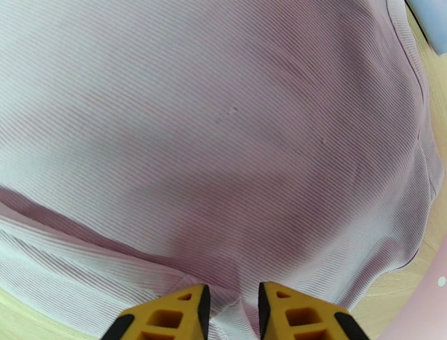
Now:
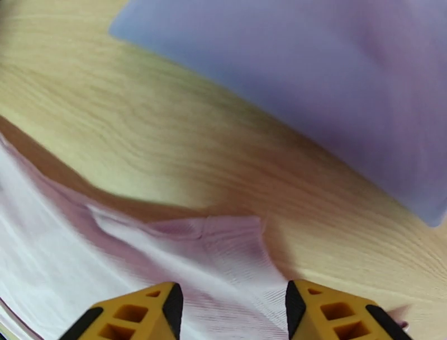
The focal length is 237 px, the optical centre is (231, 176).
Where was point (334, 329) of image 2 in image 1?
on the gripper
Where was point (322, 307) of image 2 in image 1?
on the gripper
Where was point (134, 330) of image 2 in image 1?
on the gripper
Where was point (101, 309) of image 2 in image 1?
on the gripper
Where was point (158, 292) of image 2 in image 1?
on the gripper
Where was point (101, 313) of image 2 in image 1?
on the gripper
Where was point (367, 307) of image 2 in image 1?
on the gripper
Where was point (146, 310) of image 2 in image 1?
on the gripper
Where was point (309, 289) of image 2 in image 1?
on the gripper
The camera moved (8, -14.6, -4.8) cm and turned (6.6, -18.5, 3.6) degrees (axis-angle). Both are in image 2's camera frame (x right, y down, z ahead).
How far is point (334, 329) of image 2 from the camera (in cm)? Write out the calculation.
In image 1: it moves with the camera, so can't triangulate
Estimated depth ≈ 5.4 cm
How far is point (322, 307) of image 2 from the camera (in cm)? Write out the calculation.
In image 1: it moves with the camera, so can't triangulate
Estimated depth ≈ 6.6 cm
